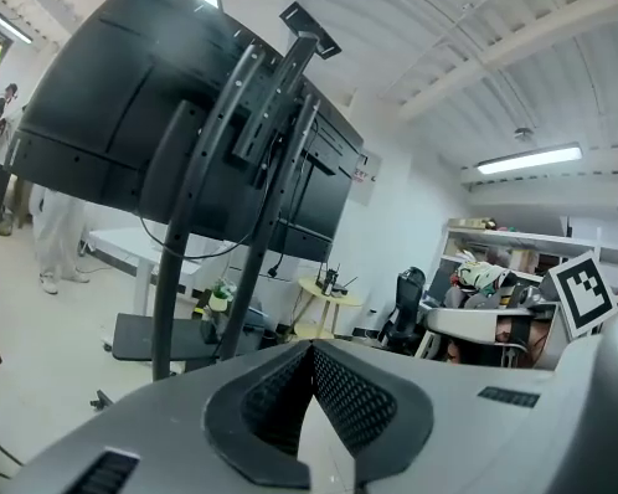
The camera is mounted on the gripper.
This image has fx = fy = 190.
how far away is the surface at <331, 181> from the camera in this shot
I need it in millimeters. 805 millimeters.
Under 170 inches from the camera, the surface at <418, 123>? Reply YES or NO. YES.
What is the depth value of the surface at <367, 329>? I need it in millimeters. 2392 millimeters.
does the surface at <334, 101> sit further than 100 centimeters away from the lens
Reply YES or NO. YES.
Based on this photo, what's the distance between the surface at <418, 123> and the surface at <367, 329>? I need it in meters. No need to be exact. 2.88 meters.
